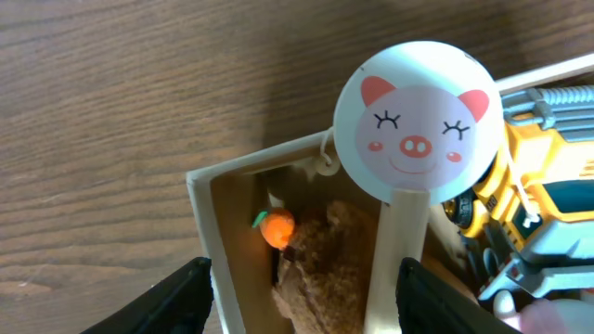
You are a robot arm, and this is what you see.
**If a card slides sideways across the lens and the yellow truck seen at (533, 256) is still visible after the brown plush seen at (327, 259) is hidden, which side did the card come from, right or left?**
Left

**If the camera were pointing due south, would the yellow truck seen at (533, 256) be west or east of the brown plush seen at (327, 259)?**
West

